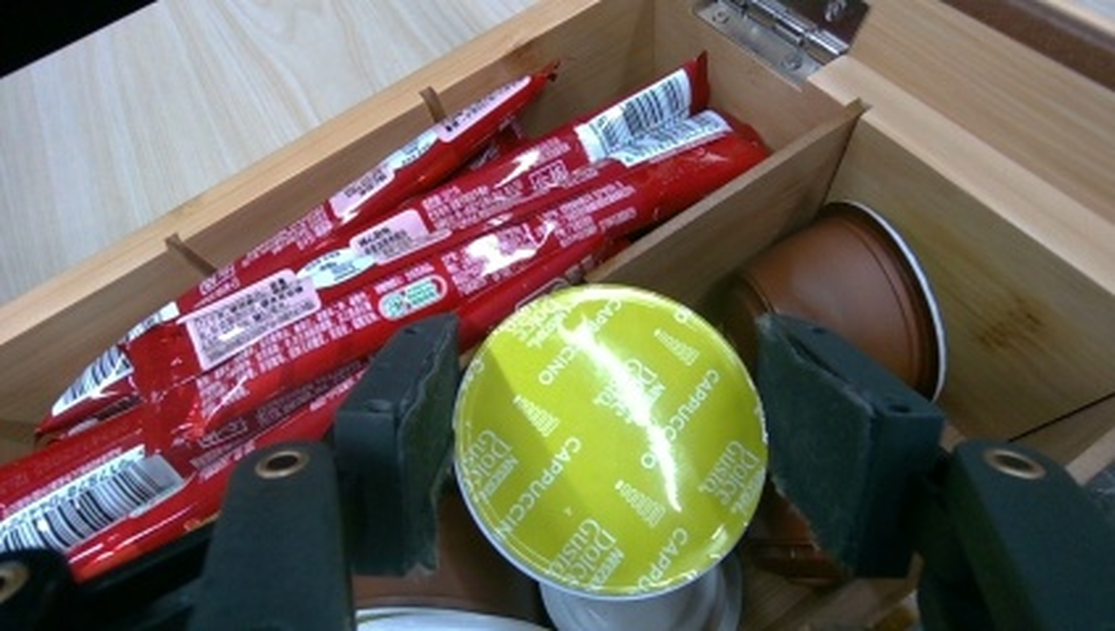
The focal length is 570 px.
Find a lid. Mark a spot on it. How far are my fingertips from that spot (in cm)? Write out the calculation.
Where the fingertips would meet: at (601, 348), depth ≈ 11.2 cm
Lid: at (608, 419), depth ≈ 8.1 cm
Forward = object depth - fingertip depth = 8.1 - 11.2 = -3.1 cm
Right of the fingertips ≈ -0.1 cm
Down from the fingertips ≈ 0.8 cm
Distance = √(forward² + right² + down²) = √((-3.1)² + (-0.1)² + 0.8²) = 3.2 cm
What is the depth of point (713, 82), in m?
0.15
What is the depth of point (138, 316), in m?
0.14
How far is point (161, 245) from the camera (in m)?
0.13
